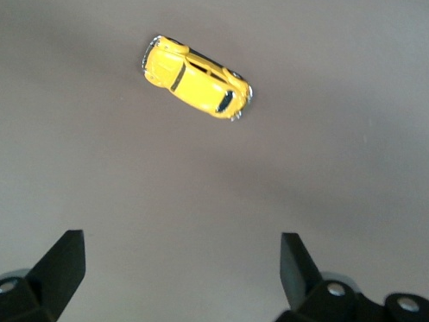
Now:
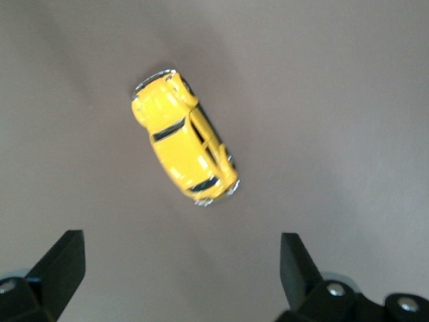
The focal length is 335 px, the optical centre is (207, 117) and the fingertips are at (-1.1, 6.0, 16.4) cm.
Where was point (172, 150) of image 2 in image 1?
[191, 90]
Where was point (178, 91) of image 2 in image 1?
[170, 48]
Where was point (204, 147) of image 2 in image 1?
[209, 74]
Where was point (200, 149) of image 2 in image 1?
[208, 77]
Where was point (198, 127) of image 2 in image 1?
[198, 63]
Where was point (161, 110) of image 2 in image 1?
[167, 67]
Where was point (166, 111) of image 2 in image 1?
[170, 67]
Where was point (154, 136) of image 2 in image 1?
[171, 89]
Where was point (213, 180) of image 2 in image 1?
[229, 94]
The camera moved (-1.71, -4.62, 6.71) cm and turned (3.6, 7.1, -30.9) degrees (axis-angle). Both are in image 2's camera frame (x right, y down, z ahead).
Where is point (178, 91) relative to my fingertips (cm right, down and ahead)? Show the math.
Same point in image 1: (170, 48)
Lens distortion: small
Corrected for the turn = (170, 48) rotated by (-3.6, -7.1, 30.9) degrees = (166, 48)
Shift in y = 48 - 91 = -43 px
Pixels from centre = 48 - 117 = -69 px
Depth = (focal length · move down - pixels from centre · move ahead) / shift = (335 · (-4.62) - (-69) · 6.71) / (-43) = (-1547.7 - (-462.99)) / (-43) = -1084.71 / (-43) = 25.2 cm
Right of the camera = (x - centre x) · depth / focal length = (178 - 207) · 25.2 / 335 = -2.2 cm
Down from the camera = (y - centre y) · depth / focal length = (91 - 117) · 25.2 / 335 = -2.0 cm
Offset = (right, down, depth) - fingertips = (-2.2, -2.0, 25.2) - (-1.1, 6.0, 16.4) = (-1.1, -8.0, 8.8) cm
Is that point where the fingertips would close? no
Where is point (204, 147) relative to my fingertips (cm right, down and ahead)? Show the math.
Same point in image 1: (209, 74)
Lens distortion: small
Corrected for the turn = (209, 74) rotated by (-3.6, -7.1, 30.9) degrees = (186, 90)
Shift in y = 90 - 147 = -57 px
Pixels from centre = 90 - 117 = -27 px
Depth = (focal length · move down - pixels from centre · move ahead) / shift = (335 · (-4.62) - (-27) · 6.71) / (-57) = (-1547.7 - (-181.17)) / (-57) = -1366.53 / (-57) = 24.0 cm
Right of the camera = (x - centre x) · depth / focal length = (204 - 207) · 24.0 / 335 = -0.2 cm
Down from the camera = (y - centre y) · depth / focal length = (147 - 117) · 24.0 / 335 = 2.1 cm
Offset = (right, down, depth) - fingertips = (-0.2, 2.1, 24.0) - (-1.1, 6.0, 16.4) = (0.9, -3.9, 7.6) cm
Is that point where the fingertips would close? no
